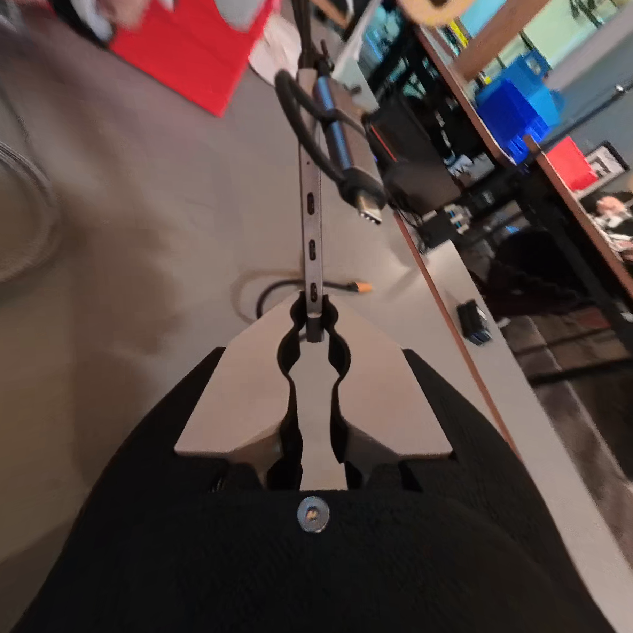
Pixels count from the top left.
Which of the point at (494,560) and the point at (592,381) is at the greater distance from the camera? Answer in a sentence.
Ranking the point at (494,560) and the point at (592,381) by depth, the farther comes out as the point at (592,381).
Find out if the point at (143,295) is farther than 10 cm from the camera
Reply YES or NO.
YES
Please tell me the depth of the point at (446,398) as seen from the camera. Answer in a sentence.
The z-distance from the camera to the point at (446,398) is 7.7 cm.
